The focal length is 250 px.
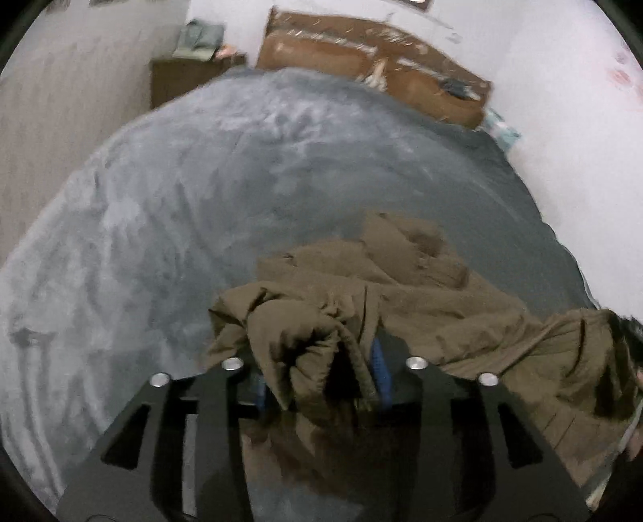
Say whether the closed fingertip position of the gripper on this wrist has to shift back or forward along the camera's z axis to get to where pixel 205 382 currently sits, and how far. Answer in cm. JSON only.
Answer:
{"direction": "back", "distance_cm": 6.3}

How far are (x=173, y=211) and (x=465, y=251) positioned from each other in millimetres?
566

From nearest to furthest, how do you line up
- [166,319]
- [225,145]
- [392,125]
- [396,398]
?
[396,398], [166,319], [225,145], [392,125]

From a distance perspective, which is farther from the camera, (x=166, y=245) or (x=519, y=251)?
(x=519, y=251)

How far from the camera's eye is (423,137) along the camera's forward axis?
1.03m

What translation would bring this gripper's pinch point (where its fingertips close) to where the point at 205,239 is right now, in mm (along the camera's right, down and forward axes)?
(-158, -57, 177)

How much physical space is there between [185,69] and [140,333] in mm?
1773

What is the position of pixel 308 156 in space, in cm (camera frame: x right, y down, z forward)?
(-3.2, -23.0, 54.4)

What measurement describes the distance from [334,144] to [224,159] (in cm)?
31.5

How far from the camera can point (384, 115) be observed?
3.485 feet

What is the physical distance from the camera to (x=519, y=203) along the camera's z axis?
91.6cm

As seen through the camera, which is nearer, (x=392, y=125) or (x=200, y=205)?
(x=200, y=205)

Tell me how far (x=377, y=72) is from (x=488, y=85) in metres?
1.02

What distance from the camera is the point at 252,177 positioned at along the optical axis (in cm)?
42.8

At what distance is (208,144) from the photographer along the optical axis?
0.47 meters

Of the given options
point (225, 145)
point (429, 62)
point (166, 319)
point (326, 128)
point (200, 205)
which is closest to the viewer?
point (166, 319)

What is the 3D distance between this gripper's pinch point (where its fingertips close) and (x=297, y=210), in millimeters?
297

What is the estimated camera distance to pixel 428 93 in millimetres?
1434

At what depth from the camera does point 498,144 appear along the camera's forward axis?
1.31 meters

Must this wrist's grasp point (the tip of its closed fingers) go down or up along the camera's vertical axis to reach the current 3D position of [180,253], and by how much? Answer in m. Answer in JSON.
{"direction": "up", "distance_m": 0.038}

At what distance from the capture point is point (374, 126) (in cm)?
88.0

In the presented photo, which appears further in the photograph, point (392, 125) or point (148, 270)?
point (392, 125)

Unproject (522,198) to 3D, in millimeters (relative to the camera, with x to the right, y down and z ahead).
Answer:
(1066, -307, 975)

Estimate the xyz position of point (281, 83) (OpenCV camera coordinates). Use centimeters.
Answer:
(-20.0, -84.8, 99.8)

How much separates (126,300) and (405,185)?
625 mm

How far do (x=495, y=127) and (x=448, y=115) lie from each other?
38.3 centimetres

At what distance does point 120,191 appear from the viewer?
30.2 centimetres
